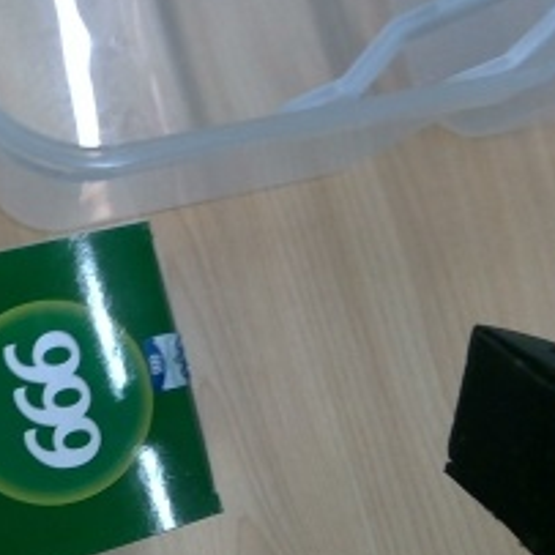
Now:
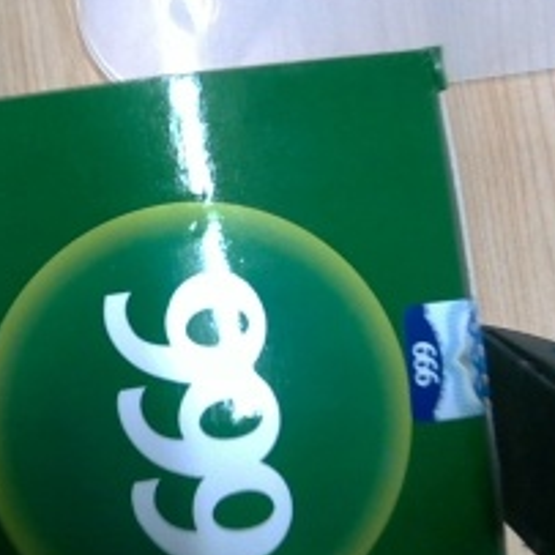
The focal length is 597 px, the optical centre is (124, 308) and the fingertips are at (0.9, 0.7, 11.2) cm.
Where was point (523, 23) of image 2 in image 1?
[256, 160]
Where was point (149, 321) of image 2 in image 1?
[25, 356]
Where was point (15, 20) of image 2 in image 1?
out of view
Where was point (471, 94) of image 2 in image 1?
[231, 203]
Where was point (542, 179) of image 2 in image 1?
[280, 250]
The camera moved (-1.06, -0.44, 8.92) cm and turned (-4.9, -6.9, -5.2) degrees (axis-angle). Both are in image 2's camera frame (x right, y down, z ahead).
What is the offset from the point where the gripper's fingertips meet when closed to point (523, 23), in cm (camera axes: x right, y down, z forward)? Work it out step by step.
Same point in image 1: (256, 160)
Lens distortion: small
With the camera's turn undone = (256, 160) rotated by (4.9, 6.9, 5.2) degrees = (355, 115)
Parallax in x = 355 − 523 = -168 px
Pixels from centre = 355 − 124 = 231 px
Depth = (focal length × move right − pixels from centre × move ahead) / parallax = (597 × (-1.06) − 231 × 8.92) / (-168) = (-632.82 − 2060.52) / (-168) = -2693.34 / (-168) = 16.0 cm
Right of the camera = (x − centre x) × depth / focal length = (523 − 124) × 16.0 / 597 = 10.7 cm
Down from the camera = (y − centre y) × depth / focal length = (23 − 308) × 16.0 / 597 = -7.6 cm
Offset = (right, down, depth) − fingertips = (10.7, -7.6, 16.0) − (0.9, 0.7, 11.2) = (9.8, -8.3, 4.8) cm
Between the fingers? no
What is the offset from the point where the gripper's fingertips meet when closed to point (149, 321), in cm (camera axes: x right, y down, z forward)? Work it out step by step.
Same point in image 1: (25, 356)
Lens distortion: small
With the camera's turn undone = (25, 356) rotated by (4.9, 6.9, 5.2) degrees = (96, 299)
Parallax in x = 96 − 149 = -53 px
Pixels from centre = 96 − 124 = -28 px
Depth = (focal length × move right − pixels from centre × move ahead) / parallax = (597 × (-1.06) − (-28) × 8.92) / (-53) = (-632.82 − (-249.76)) / (-53) = -383.06 / (-53) = 7.2 cm
Right of the camera = (x − centre x) × depth / focal length = (149 − 124) × 7.2 / 597 = 0.3 cm
Down from the camera = (y − centre y) × depth / focal length = (321 − 308) × 7.2 / 597 = 0.2 cm
Offset = (right, down, depth) − fingertips = (0.3, 0.2, 7.2) − (0.9, 0.7, 11.2) = (-0.6, -0.5, -4.0) cm
Between the fingers? maybe
